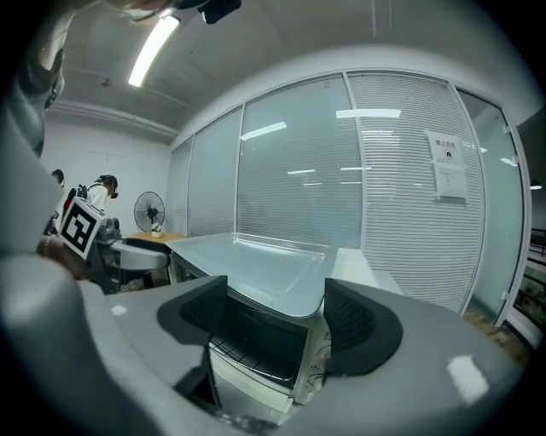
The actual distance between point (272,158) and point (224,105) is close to 1219 mm.
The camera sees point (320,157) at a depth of 836 mm.
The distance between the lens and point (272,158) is 1023 mm.
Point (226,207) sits 1298 mm from the camera.
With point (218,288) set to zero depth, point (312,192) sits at 802 mm.
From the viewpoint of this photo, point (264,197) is 1068 mm away.
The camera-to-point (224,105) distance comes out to 1328 mm.
